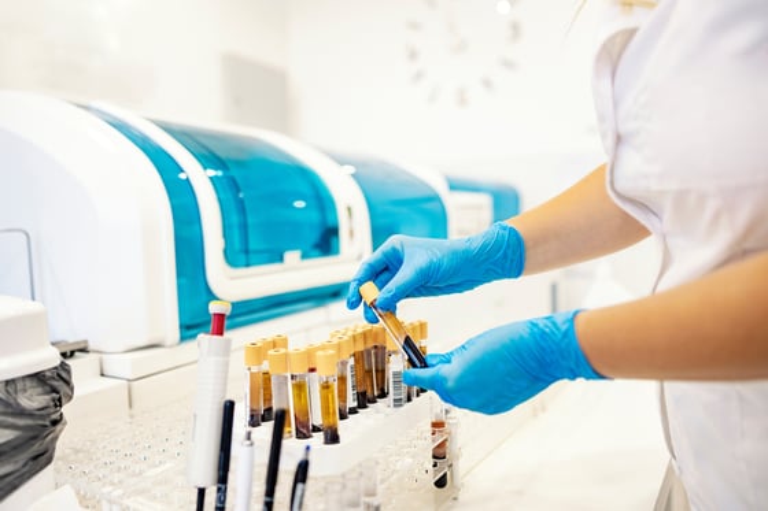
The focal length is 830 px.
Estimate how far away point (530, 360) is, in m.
0.776
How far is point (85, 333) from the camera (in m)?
1.066
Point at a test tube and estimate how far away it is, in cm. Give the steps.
Location: (328, 396)
Edge pixels: (325, 350), (331, 443)
Apparent span = √((331 - 325)² + (443 - 350)²) = 93 px
Actual span ≈ 8.8 cm
Distance from the camera = focal length · actual span / apparent span = 830 · 8.8 / 93 = 78.5 cm
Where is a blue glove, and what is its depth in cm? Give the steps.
Location: (506, 365)
Edge pixels: (406, 384), (579, 347)
Apparent span = √((579 - 406)² + (384 - 347)²) = 177 px
Actual span ≈ 16.8 cm
Distance from the camera = focal length · actual span / apparent span = 830 · 16.8 / 177 = 78.8 cm
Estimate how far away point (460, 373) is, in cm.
79.2
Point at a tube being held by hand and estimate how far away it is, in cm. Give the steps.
Location: (392, 326)
Edge pixels: (362, 285), (423, 367)
Apparent span = √((423 - 362)² + (367 - 285)²) = 102 px
Actual span ≈ 10.7 cm
Distance from the camera = focal length · actual span / apparent span = 830 · 10.7 / 102 = 87.1 cm
